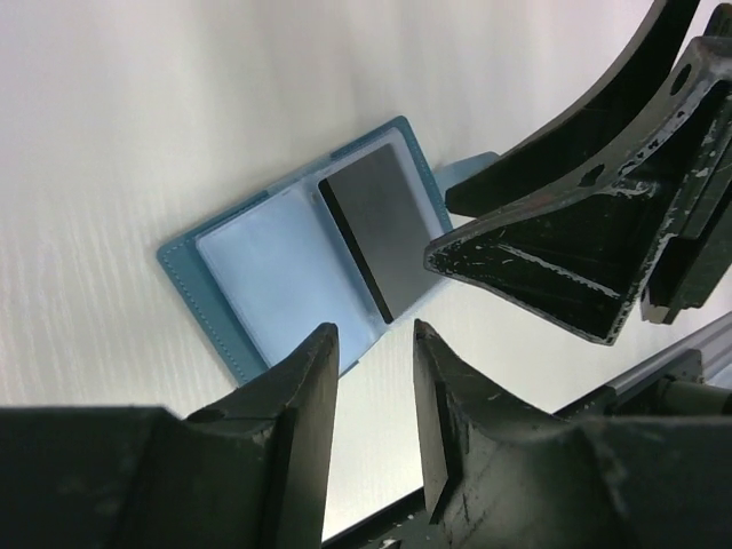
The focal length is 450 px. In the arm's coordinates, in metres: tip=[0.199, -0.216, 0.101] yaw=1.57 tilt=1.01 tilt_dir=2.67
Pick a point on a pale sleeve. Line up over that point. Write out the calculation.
Pale sleeve: at (257, 257)
Where the gripper would land: (283, 314)
Error right in the image ≈ -0.012 m
Error up in the image ≈ 0.027 m
Image right, in the arm's axes = (cos(yaw), sin(yaw)) = (cos(1.57), sin(1.57)) = (0.001, 1.000)
Image up, in the arm's axes = (-sin(yaw), cos(yaw)) = (-1.000, 0.001)
Move = error right × image right + error up × image up = -0.012 × (0.001, 1.000) + 0.027 × (-1.000, 0.001) = (-0.027, -0.012) m
New position = tip + move = (0.199, -0.216) + (-0.027, -0.012) = (0.172, -0.228) m
Distance to move = √((-0.027)² + (-0.012)²) = 0.030 m
Lined up before the move (within 0.02 m)? 0.030 ≥ 0.02, so no
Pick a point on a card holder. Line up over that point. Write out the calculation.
Card holder: at (183, 257)
Where the gripper would land: (283, 314)
Error right in the image ≈ -0.042 m
Error up in the image ≈ 0.027 m
Image right, in the arm's axes = (cos(yaw), sin(yaw)) = (cos(1.57), sin(1.57)) = (0.001, 1.000)
Image up, in the arm's axes = (-sin(yaw), cos(yaw)) = (-1.000, 0.001)
Move = error right × image right + error up × image up = -0.042 × (0.001, 1.000) + 0.027 × (-1.000, 0.001) = (-0.027, -0.042) m
New position = tip + move = (0.199, -0.216) + (-0.027, -0.042) = (0.172, -0.258) m
Distance to move = √((-0.027)² + (-0.042)²) = 0.050 m
Lined up before the move (within 0.02 m)? 0.050 ≥ 0.02, so no
